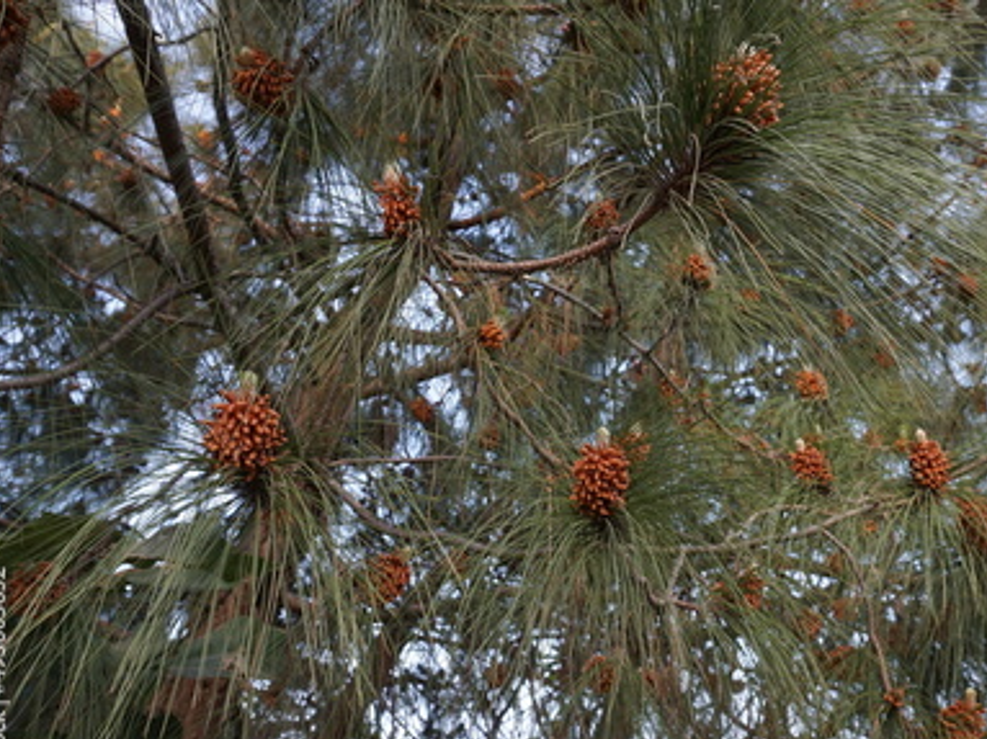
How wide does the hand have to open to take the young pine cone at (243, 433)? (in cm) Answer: 5.1 centimetres
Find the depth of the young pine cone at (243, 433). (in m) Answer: 1.222 metres
